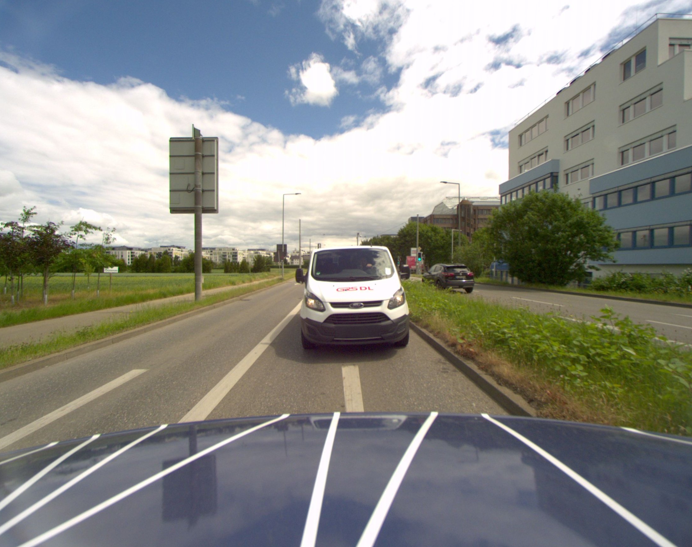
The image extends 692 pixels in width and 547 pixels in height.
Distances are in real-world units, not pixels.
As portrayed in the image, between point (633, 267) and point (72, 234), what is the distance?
140ft

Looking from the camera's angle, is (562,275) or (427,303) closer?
(427,303)

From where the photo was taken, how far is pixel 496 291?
697 inches

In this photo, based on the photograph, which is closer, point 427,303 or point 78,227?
point 427,303

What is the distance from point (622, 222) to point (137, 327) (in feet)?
111

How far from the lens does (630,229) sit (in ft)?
79.6

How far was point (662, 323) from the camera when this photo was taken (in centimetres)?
797

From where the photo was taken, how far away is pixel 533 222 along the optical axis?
17035 mm

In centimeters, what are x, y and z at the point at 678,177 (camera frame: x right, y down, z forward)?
(2348, -683, 2105)

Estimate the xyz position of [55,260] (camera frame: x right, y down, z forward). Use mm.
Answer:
(-18352, -851, 17596)

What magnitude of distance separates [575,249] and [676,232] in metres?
14.4

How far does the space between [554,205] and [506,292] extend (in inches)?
218

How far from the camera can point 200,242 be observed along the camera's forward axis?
496 inches

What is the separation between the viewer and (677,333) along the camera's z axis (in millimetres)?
6796

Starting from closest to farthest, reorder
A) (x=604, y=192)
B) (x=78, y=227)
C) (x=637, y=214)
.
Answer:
1. (x=78, y=227)
2. (x=637, y=214)
3. (x=604, y=192)

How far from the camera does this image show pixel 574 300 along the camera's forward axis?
42.7 ft

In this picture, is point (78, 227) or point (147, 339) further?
point (78, 227)

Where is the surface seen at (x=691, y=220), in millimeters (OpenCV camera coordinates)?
(23261, -3573, 20111)

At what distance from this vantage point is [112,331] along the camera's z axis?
6.75 meters

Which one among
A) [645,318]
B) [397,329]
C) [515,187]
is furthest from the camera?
[515,187]

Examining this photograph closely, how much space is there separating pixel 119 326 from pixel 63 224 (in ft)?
62.2

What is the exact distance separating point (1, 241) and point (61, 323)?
9.91 meters

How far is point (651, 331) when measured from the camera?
7147mm
